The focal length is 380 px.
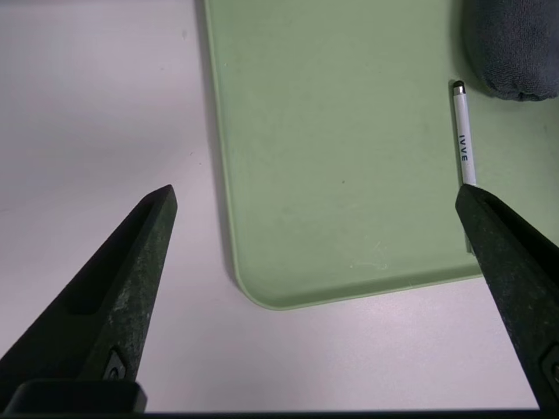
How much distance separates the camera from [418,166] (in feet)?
0.963

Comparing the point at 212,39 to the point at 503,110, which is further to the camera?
the point at 503,110

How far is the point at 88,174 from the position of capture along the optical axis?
0.837 ft

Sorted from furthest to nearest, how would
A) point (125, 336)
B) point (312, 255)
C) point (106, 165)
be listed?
point (312, 255), point (106, 165), point (125, 336)

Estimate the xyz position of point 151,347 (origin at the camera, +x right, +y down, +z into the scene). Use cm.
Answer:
(-9.3, 10.0, 27.3)

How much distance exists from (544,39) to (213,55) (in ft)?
0.745

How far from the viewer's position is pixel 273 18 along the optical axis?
0.266m

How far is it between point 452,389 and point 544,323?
0.944 feet

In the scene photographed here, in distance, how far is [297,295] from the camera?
0.286 metres

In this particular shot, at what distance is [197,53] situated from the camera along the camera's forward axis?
26.0 centimetres

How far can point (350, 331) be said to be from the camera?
0.298m

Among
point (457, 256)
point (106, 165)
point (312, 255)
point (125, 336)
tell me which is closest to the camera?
point (125, 336)

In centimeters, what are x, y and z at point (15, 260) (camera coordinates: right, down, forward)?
(-17.7, 3.4, 25.2)

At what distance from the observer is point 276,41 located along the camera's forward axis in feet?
0.879

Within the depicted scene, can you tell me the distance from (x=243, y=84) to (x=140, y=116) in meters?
0.075

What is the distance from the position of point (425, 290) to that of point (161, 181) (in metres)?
0.224

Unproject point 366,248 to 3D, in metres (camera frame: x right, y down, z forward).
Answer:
(0.068, 0.031, 0.293)

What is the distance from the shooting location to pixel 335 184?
0.284 metres

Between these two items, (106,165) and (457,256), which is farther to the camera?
(457,256)

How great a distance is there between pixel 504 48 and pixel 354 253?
18.0 cm

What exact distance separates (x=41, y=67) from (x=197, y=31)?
4.13 inches

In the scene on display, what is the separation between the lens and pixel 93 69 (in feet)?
0.820

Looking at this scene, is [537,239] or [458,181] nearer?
[537,239]
